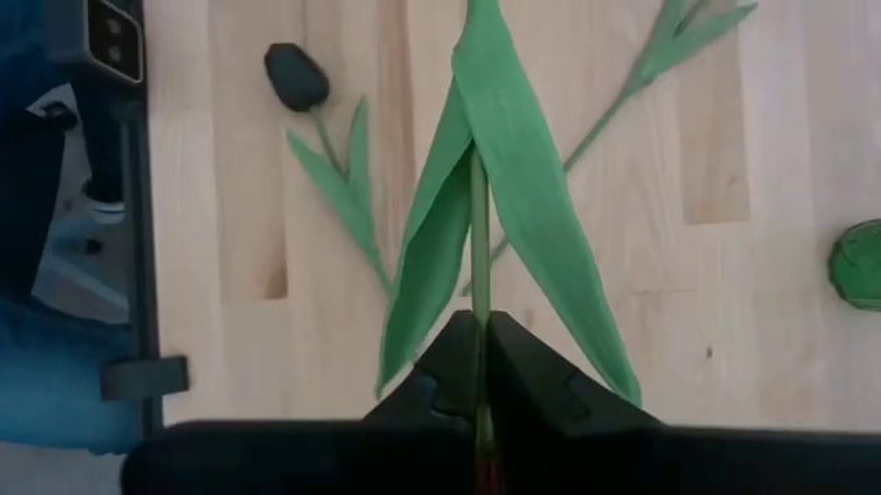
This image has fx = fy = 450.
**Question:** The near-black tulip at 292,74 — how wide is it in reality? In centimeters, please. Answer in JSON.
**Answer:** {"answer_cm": 3.1}

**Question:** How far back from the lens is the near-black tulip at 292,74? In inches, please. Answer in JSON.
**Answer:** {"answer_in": 11.0}

